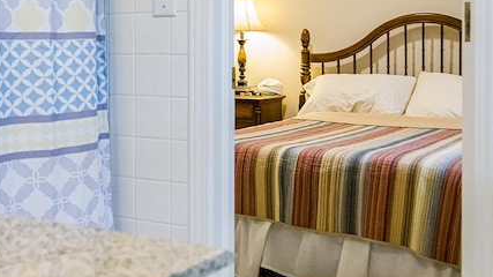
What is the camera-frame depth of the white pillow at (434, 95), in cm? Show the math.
Edge pixels: (405, 111), (462, 111)
Actual span parallel to the image plane ≈ 34.8 cm
Apparent span = 462 - 405 = 57 px
Focal length ≈ 770 px
Depth = focal length * actual span / apparent span = 770 * 34.8 / 57 = 470.1 cm
